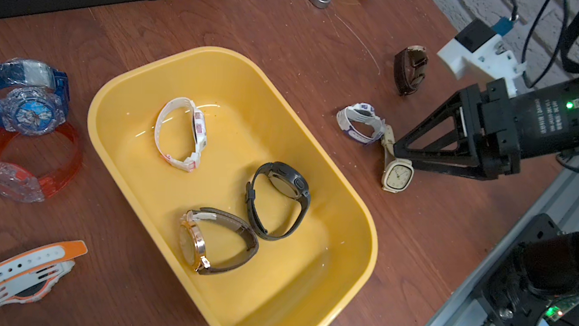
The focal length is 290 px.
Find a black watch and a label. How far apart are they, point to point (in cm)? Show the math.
Black watch: pixel (287, 179), depth ≈ 28.5 cm
Label: pixel (549, 114), depth ≈ 25.7 cm
Gap in the image plane ≈ 23.4 cm
Depth gap = 28.5 - 25.7 = 2.8 cm
Distance = √(gap in the image plane² + depth gap²) = √(23.4² + 2.8²) = 23.6 cm
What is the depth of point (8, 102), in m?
0.220
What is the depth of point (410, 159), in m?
0.341
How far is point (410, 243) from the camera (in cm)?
34.5
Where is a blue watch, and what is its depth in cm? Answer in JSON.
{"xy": [30, 112], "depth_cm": 22.9}
